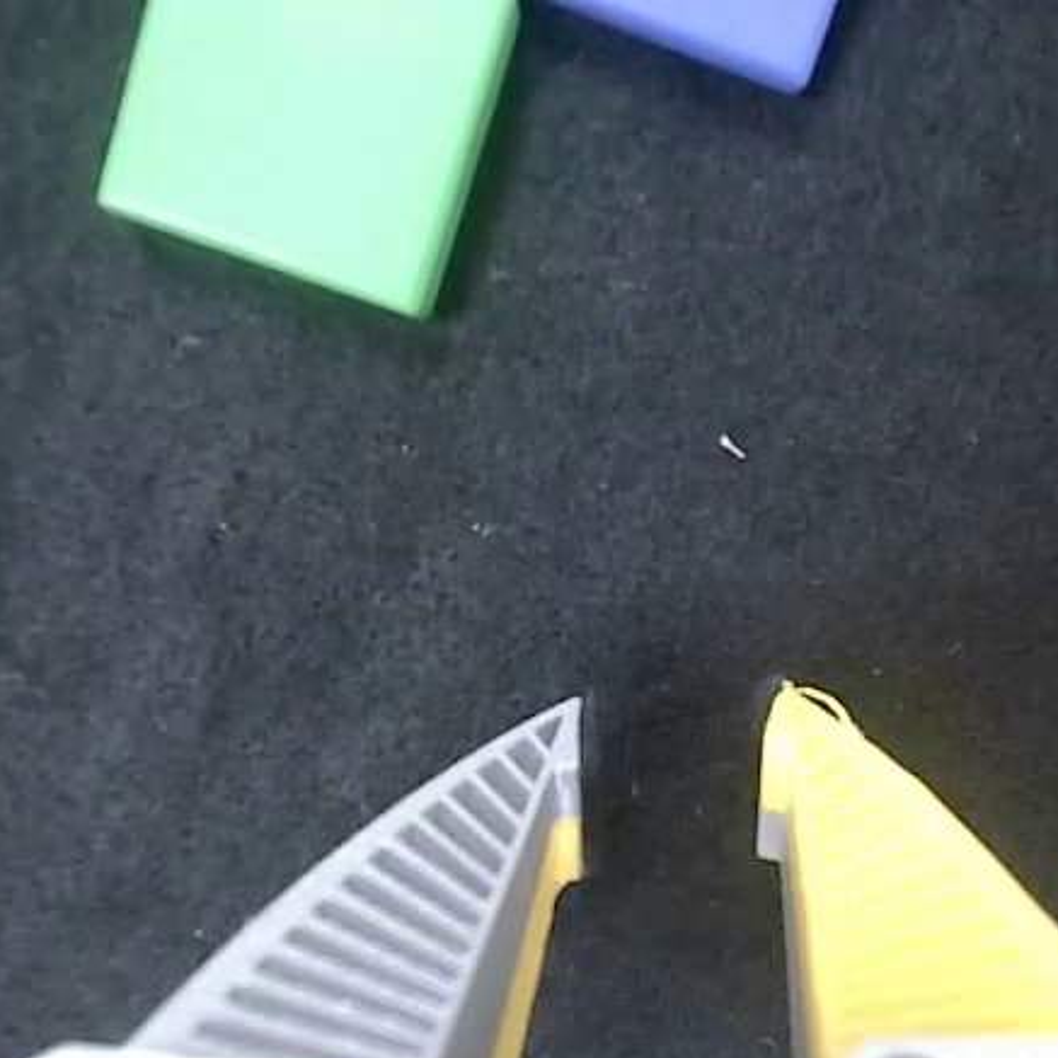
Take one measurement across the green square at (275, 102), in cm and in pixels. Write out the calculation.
Actual size ≈ 3.7 cm
Endpoints: (133, 60), (474, 162)
Size in the image = √((474 − 133)² + (162 − 60)²) = 356 px
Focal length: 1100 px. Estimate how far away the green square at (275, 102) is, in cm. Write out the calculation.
Depth = focal length × actual size ÷ size in the image = 1100 × 3.7 ÷ 356 = 11.4 cm
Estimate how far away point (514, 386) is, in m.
0.130
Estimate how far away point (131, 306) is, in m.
0.127
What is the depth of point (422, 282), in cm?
12.2
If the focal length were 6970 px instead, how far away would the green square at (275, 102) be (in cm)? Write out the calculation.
Depth = focal length × actual size ÷ size in the image = 6970 × 3.7 ÷ 356 = 72.4 cm
